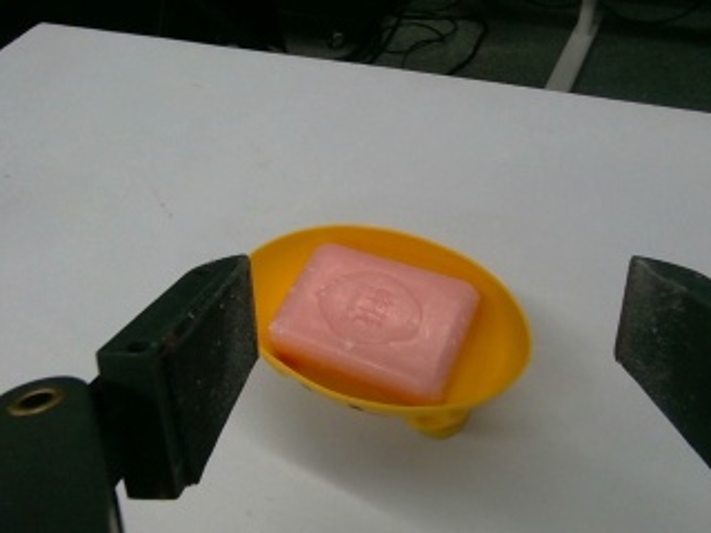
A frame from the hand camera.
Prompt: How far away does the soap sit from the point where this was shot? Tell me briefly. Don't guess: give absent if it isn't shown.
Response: The soap has a depth from the camera of 18.8 centimetres.

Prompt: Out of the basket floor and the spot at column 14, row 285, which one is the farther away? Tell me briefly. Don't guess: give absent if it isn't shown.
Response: absent

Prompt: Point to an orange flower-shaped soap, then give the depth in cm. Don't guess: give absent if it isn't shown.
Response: absent

